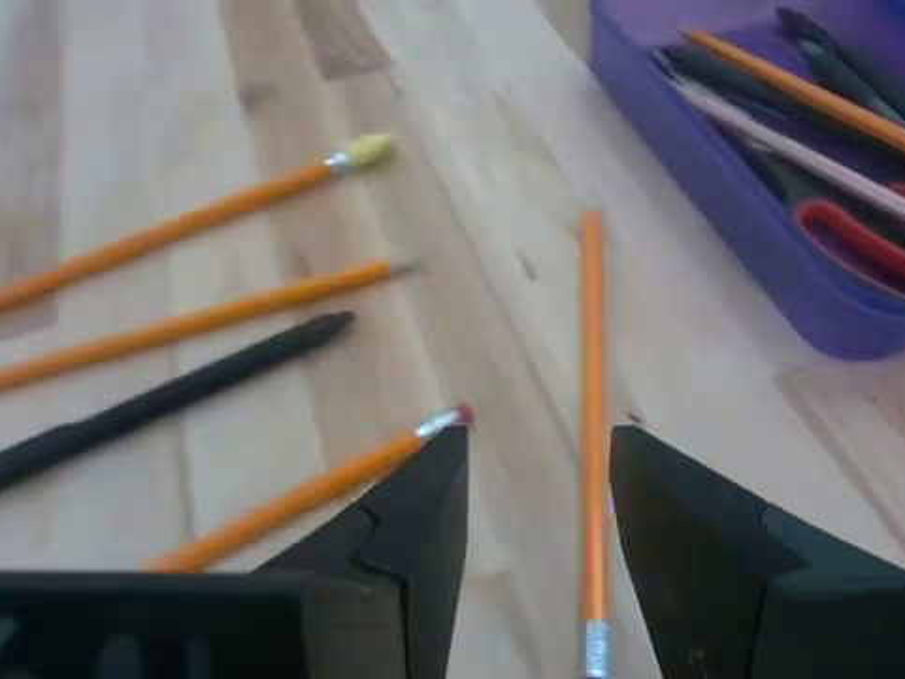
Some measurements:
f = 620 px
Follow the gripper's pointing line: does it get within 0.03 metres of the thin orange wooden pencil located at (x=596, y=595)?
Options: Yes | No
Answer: No
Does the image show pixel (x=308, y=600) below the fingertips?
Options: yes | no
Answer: yes
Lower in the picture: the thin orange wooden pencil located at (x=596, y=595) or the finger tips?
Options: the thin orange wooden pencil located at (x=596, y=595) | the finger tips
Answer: the thin orange wooden pencil located at (x=596, y=595)
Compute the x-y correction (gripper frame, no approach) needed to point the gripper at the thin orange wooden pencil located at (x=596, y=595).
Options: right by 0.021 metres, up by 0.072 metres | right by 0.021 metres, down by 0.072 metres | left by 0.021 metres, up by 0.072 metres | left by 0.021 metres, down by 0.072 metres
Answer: right by 0.021 metres, down by 0.072 metres
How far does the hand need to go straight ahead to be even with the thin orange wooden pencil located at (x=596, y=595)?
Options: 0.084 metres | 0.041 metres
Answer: 0.041 metres
